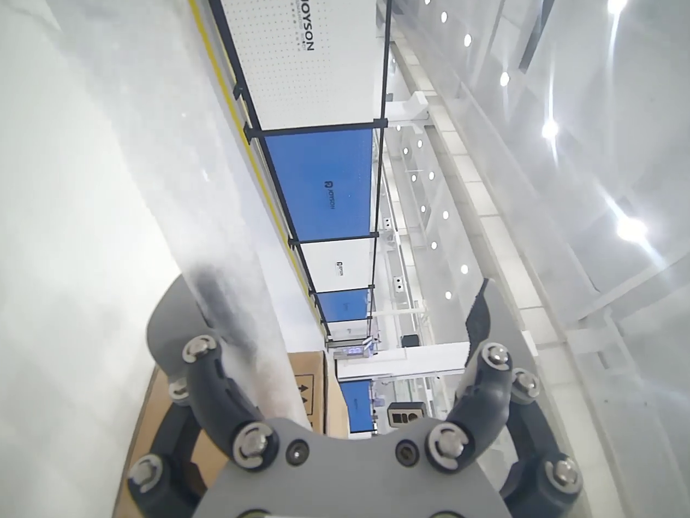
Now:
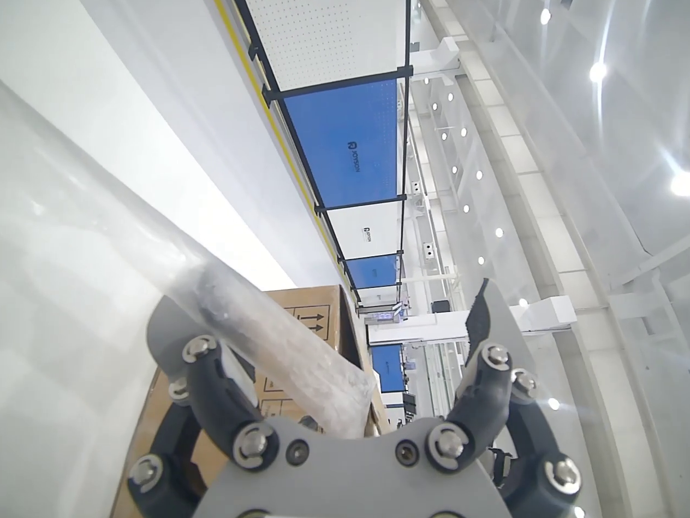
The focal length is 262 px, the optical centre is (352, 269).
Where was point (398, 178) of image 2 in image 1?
[371, 215]
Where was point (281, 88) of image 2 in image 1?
[263, 128]
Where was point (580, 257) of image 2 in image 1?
[538, 294]
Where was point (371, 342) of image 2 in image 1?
[340, 378]
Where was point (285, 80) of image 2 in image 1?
[268, 120]
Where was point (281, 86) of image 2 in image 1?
[263, 126]
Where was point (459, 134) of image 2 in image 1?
[428, 177]
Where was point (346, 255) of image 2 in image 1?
[317, 288]
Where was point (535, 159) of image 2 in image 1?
[495, 204]
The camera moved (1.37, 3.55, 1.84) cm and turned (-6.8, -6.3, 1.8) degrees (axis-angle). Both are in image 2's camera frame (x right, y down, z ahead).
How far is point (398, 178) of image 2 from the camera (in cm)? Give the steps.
In image 1: (371, 215)
Lens distortion: small
Corrected for the turn = (371, 215) rotated by (6.8, 6.3, -1.8) degrees = (399, 179)
Shift in x = 399 - 398 = 1 px, too small to triangulate
Depth by eye ~ 297.6 cm
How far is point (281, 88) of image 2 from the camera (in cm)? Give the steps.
In image 1: (263, 128)
Lens distortion: small
Corrected for the turn = (263, 128) rotated by (6.8, 6.3, -1.8) degrees = (284, 93)
Shift in y = 93 - 88 = 5 px, too small to triangulate
Depth by eye ~ 202.7 cm
